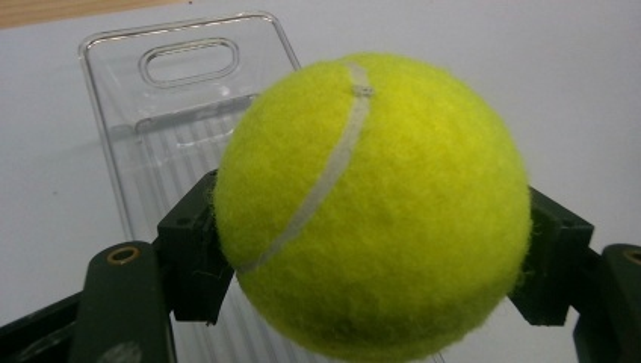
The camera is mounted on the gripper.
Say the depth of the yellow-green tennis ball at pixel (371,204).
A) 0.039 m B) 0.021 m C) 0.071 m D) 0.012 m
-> A) 0.039 m
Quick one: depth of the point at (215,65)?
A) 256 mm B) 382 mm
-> A) 256 mm
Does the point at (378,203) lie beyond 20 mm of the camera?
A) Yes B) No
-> A) Yes
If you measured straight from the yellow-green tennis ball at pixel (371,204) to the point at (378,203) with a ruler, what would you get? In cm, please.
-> 0.1 cm
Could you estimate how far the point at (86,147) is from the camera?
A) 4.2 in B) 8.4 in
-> B) 8.4 in
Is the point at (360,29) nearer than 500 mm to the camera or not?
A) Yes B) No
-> A) Yes
